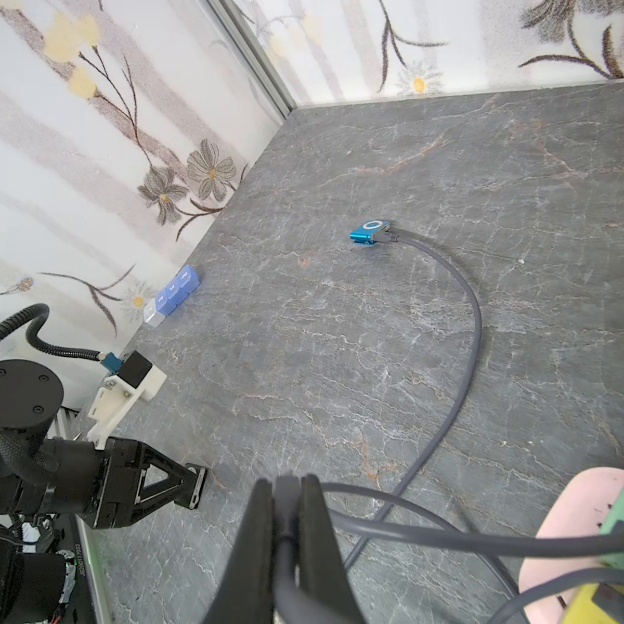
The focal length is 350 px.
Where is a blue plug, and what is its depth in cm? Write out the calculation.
Pixel: (362, 235)
Edge pixels: (355, 243), (386, 221)
Size in the image = sqrt((386 - 355)^2 + (243 - 221)^2) = 38 px
Actual size ≈ 4.2 cm
Distance = focal length * actual size / size in the image = 350 * 4.2 / 38 = 38.7 cm
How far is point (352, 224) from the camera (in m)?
0.456
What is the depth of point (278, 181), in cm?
61.7
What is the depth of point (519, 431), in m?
0.252
